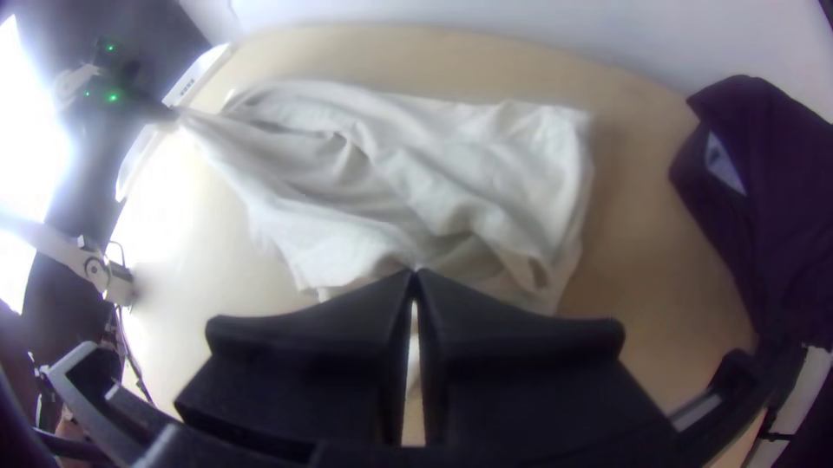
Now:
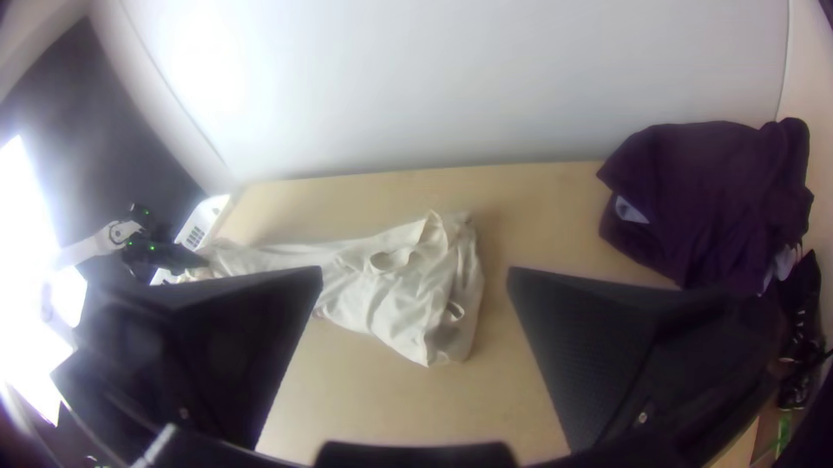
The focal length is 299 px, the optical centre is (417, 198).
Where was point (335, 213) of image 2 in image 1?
[337, 63]
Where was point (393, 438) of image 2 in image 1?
hidden
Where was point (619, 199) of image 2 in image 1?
[712, 140]
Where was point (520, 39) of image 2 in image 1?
out of view
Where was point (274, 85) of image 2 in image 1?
out of view
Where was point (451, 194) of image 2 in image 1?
[489, 64]
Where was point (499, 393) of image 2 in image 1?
hidden
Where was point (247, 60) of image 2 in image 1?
out of view
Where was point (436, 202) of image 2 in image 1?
[467, 68]
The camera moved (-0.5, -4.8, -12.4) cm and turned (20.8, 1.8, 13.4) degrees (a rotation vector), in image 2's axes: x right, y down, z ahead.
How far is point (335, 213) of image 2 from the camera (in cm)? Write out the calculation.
Match in image 1: (337, 63)
Lens distortion: too large to triangulate
Depth ≈ 60.6 cm
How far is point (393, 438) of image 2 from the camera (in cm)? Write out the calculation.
Match in image 1: hidden, so can't triangulate
Depth ≈ 27.3 cm
